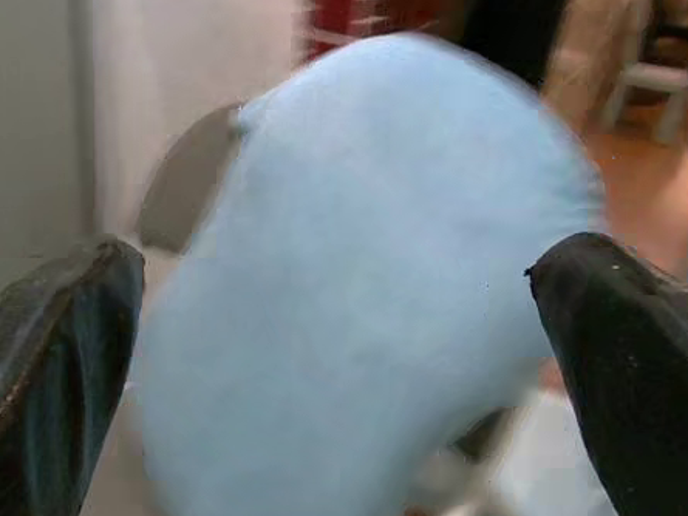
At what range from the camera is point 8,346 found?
63 millimetres

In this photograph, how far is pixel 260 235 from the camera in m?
0.523

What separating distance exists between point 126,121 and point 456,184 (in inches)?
22.52

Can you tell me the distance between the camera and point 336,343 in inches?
17.80

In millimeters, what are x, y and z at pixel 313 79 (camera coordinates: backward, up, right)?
(-528, 152, -27)

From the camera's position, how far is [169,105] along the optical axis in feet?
2.605

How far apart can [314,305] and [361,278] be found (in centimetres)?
4.5

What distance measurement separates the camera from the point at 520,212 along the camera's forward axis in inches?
15.77

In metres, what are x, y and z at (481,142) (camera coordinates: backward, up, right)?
(-0.431, 0.078, 0.093)

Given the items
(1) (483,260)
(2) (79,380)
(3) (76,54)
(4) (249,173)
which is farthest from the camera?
(3) (76,54)

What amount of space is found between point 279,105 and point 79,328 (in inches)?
19.15

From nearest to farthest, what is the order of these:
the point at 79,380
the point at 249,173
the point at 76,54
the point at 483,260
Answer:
the point at 79,380 < the point at 483,260 < the point at 249,173 < the point at 76,54

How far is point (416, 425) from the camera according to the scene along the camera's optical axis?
43.0 centimetres

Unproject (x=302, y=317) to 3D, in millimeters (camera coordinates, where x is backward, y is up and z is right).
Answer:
(-476, -44, -32)

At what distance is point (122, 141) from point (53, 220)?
0.144 meters

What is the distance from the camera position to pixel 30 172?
77.2cm

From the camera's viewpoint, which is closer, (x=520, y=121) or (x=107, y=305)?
(x=107, y=305)

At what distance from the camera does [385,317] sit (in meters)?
0.432

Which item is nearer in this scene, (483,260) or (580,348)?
(580,348)

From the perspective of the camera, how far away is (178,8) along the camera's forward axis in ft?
2.407

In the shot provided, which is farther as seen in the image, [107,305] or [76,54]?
[76,54]

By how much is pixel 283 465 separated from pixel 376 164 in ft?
0.775

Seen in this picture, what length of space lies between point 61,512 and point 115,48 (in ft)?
2.743
